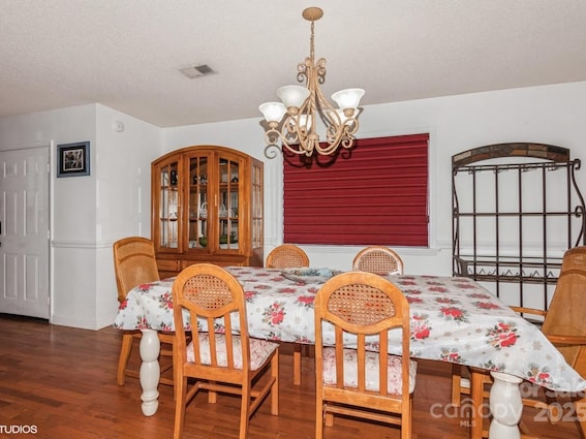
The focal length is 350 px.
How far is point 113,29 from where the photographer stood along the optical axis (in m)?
2.17

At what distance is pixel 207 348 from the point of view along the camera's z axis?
1.77m

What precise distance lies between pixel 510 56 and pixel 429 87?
69cm

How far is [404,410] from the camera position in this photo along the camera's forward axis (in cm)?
142

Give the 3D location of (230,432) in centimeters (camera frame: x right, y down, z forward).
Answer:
(-33, 111, 184)

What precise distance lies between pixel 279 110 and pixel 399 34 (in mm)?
933

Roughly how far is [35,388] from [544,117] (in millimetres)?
4520

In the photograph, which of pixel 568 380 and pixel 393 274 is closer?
pixel 568 380

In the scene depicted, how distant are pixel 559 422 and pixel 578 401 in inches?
18.4

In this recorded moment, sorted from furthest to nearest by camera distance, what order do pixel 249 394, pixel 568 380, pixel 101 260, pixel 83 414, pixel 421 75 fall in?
pixel 101 260 > pixel 421 75 > pixel 83 414 > pixel 249 394 > pixel 568 380

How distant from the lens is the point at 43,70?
2.73 m

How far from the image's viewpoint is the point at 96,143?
140 inches

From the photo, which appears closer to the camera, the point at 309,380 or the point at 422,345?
the point at 422,345

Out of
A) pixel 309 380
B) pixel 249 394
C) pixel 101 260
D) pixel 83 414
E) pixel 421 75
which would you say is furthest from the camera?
pixel 101 260

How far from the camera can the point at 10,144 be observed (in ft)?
13.0

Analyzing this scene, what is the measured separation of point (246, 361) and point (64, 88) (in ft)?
9.75

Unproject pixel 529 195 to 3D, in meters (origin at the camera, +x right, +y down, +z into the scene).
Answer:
(2.14, -0.21, 3.27)

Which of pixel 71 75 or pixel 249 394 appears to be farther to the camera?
pixel 71 75

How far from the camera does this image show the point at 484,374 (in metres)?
1.69

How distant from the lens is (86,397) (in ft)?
7.12

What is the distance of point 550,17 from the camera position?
2.12 meters

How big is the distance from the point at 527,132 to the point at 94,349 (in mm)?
4290

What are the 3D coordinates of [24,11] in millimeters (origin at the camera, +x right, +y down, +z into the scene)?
(-1522, -1176, 1957)
